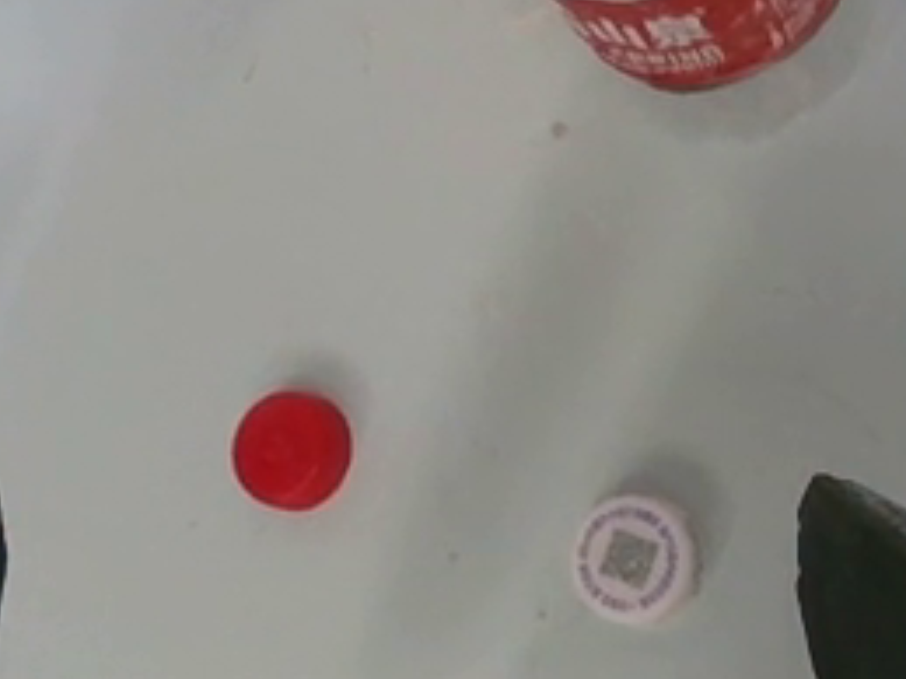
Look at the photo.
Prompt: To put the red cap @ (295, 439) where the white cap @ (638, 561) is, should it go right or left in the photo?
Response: Right.

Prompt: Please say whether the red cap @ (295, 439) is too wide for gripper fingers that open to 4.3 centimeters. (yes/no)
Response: No.

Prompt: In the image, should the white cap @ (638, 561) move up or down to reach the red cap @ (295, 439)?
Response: Up.

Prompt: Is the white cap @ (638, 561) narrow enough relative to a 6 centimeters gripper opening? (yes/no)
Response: Yes.

